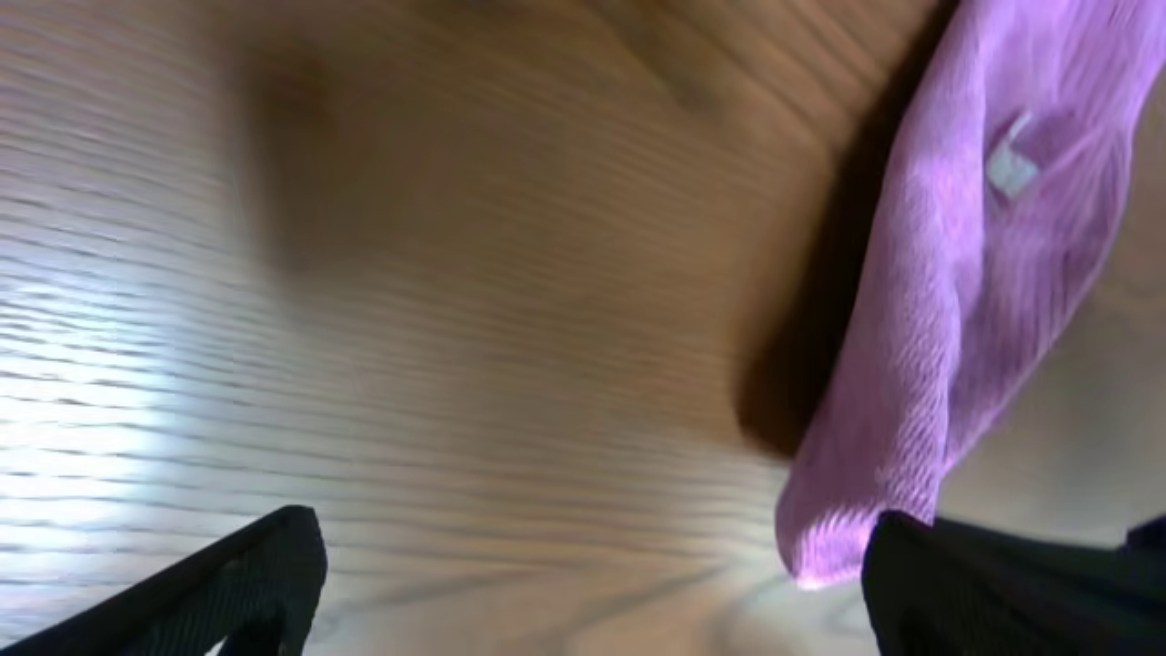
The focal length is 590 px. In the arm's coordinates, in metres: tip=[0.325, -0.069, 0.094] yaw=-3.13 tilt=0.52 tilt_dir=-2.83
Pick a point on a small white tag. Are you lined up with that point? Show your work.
Small white tag: at (1013, 170)
Going straight down, the gripper lands at: (423, 346)
Error right in the picture ≈ 0.278 m
Error up in the picture ≈ 0.050 m
Picture right, in the arm's axes = (cos(yaw), sin(yaw)) = (cos(-3.13), sin(-3.13)) = (-1.000, -0.012)
Picture up, in the arm's axes = (-sin(yaw), cos(yaw)) = (0.012, -1.000)
Move = error right × picture right + error up × picture up = 0.278 × (-1.000, -0.012) + 0.050 × (0.012, -1.000) = (-0.277, -0.053) m
New position = tip + move = (0.325, -0.069) + (-0.277, -0.053) = (0.048, -0.122) m
Length of the move = √((-0.277)² + (-0.053)²) = 0.282 m
Lined up (within 0.02 m)? 0.282 ≥ 0.02, so no
